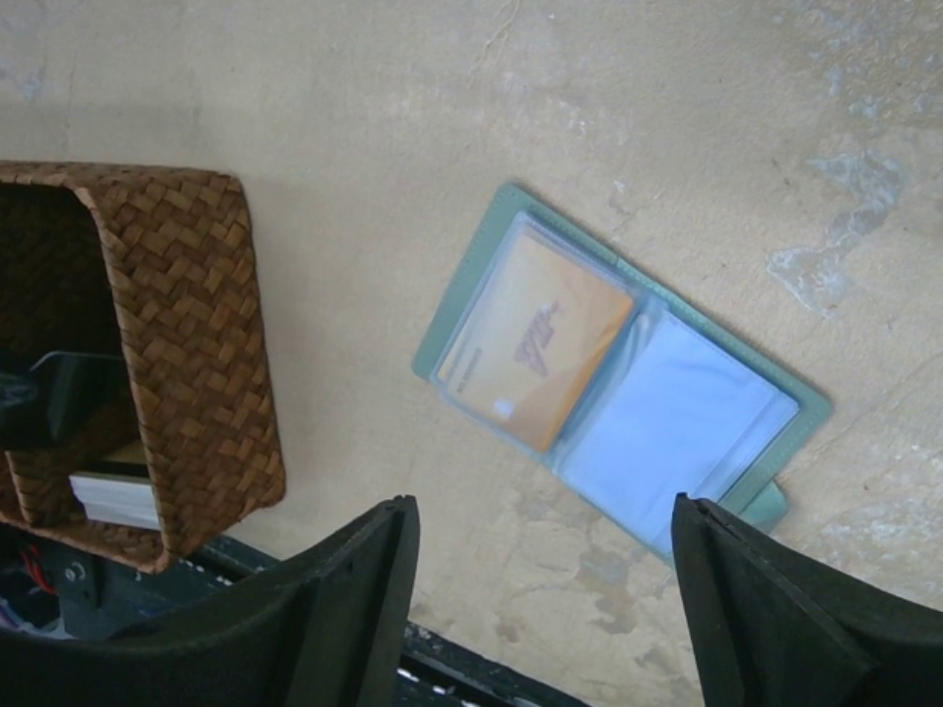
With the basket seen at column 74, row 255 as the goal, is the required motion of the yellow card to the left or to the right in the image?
left
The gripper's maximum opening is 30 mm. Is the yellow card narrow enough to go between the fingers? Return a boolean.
False
